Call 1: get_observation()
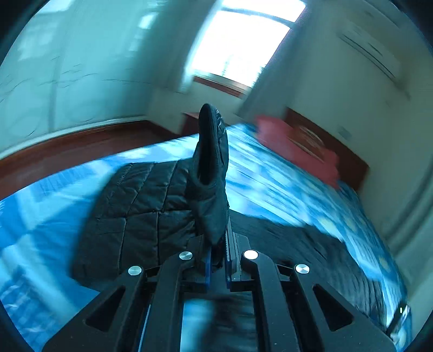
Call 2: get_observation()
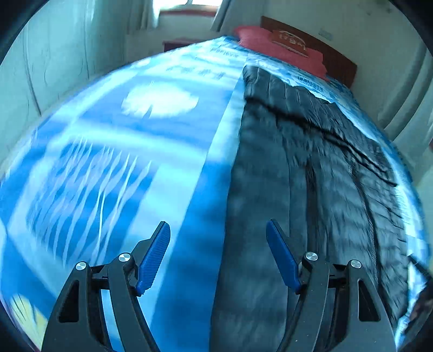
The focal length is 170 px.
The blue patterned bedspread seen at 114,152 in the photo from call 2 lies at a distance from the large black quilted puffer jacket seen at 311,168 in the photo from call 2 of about 0.9ft.
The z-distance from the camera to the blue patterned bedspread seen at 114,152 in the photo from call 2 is 0.6ft.
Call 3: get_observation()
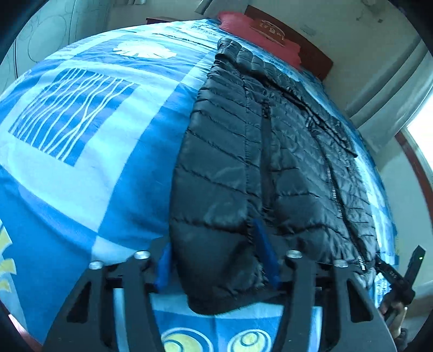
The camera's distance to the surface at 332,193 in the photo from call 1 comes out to 3.2ft.
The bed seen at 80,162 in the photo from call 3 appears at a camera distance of 0.4ft.
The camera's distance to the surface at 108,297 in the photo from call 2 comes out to 0.3ft.
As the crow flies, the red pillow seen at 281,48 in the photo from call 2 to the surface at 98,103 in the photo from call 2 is 4.5ft.
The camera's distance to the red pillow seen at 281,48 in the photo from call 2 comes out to 3.1ft.
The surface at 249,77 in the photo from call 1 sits 5.4ft from the camera.
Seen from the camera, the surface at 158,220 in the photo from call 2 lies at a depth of 0.5ft.
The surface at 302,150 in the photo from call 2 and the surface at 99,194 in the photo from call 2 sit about 1.0ft from each other.
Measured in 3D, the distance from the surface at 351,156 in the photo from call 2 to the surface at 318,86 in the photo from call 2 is 2.6ft.
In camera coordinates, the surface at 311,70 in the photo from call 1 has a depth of 4.0ft.
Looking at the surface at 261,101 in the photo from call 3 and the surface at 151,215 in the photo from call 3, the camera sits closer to the surface at 151,215 in the photo from call 3.
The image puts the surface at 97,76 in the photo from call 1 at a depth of 3.6ft.
